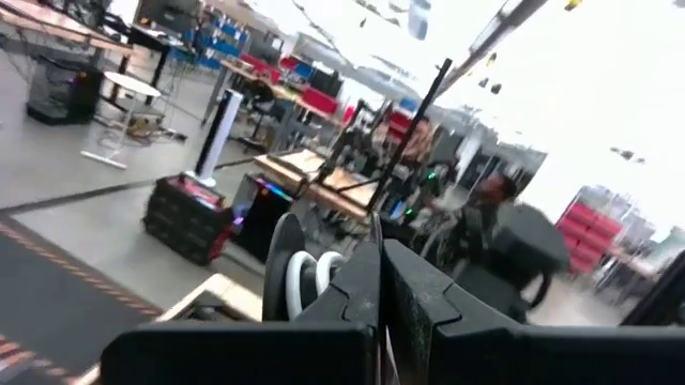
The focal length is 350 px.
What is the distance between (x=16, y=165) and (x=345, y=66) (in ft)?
13.23

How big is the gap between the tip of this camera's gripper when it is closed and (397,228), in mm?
2404

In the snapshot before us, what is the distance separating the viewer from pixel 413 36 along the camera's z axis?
193.12 inches

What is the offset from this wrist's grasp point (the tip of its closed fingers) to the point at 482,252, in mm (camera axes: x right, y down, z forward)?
(102, 28, 173)

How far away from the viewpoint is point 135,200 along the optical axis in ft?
8.40

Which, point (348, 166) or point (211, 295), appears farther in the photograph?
point (348, 166)

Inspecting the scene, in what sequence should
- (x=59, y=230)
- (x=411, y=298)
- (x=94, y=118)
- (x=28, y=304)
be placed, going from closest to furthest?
(x=411, y=298)
(x=28, y=304)
(x=59, y=230)
(x=94, y=118)

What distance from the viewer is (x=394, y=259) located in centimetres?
8.8

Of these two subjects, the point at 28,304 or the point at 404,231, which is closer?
the point at 28,304

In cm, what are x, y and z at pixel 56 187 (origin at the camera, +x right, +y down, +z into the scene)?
(-189.3, -5.1, 224.7)

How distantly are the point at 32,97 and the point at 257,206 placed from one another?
2237 mm

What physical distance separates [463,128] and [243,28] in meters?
3.61

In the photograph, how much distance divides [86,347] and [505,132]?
5020 mm

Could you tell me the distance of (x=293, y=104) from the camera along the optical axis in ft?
16.36

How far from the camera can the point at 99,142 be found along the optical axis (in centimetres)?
313.3

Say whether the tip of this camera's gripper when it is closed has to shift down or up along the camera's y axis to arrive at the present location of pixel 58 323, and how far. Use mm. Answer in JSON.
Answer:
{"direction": "down", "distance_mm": 512}

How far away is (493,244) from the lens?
27.5 centimetres

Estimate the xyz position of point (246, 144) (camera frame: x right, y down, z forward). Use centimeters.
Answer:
(-151.3, -78.0, 535.1)

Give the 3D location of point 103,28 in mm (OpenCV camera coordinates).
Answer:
(-2433, -1686, 3452)

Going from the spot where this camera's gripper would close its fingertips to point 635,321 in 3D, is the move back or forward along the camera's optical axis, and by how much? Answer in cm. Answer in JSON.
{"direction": "forward", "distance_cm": 47.4}

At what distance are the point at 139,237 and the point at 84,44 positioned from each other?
6.596 ft

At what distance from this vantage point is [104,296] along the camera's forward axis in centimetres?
164.3

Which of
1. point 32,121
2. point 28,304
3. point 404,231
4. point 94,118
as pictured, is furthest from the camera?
point 94,118

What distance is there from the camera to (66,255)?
177.3 centimetres

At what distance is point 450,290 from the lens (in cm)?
7.0

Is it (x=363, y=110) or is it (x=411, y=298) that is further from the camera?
(x=363, y=110)

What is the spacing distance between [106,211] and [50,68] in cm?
157.3
